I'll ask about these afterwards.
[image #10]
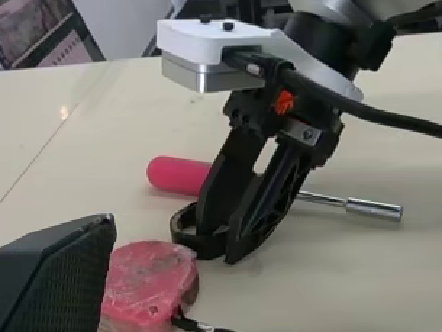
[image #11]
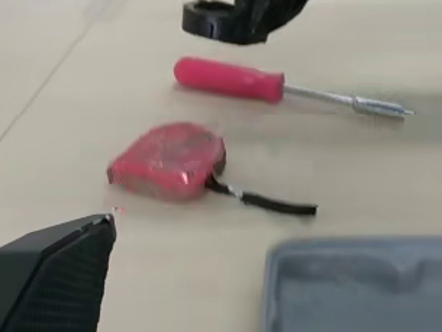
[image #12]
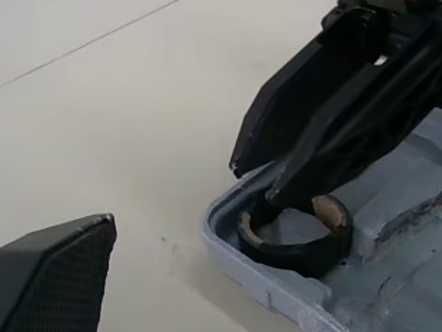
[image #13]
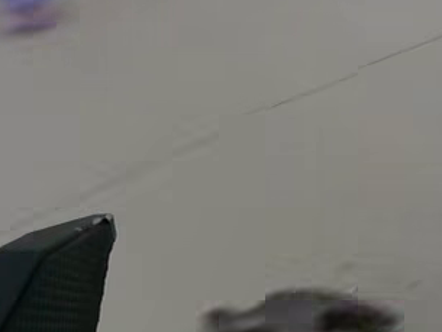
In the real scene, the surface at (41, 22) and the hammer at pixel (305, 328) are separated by 351 millimetres, point to point.
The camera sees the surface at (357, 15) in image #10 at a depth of 282 millimetres.
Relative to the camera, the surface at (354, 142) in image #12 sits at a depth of 174 millimetres.
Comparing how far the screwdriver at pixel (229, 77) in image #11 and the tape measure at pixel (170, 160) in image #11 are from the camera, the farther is the screwdriver.
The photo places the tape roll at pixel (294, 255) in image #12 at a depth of 192 millimetres.
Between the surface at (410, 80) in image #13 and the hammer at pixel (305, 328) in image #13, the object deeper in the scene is the surface at (410, 80) in image #13.
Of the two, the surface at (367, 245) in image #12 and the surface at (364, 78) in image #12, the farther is the surface at (367, 245) in image #12.
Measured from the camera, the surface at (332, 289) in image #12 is 197 millimetres away.
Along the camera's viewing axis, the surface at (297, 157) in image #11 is 365 millimetres out.
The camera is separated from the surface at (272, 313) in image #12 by 204 millimetres.
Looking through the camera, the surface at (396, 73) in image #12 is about 174 millimetres away.
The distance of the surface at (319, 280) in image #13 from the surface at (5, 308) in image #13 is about 184 millimetres.
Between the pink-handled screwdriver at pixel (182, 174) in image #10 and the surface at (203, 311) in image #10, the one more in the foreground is the surface at (203, 311) in image #10.
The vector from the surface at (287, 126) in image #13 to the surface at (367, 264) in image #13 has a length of 108 millimetres.
